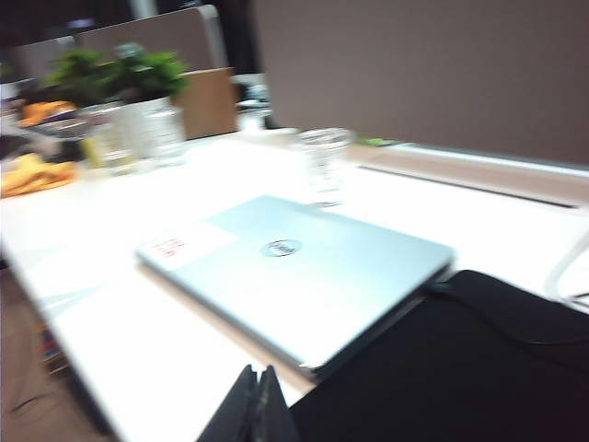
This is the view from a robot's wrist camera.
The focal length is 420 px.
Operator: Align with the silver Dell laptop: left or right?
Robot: Hmm, right.
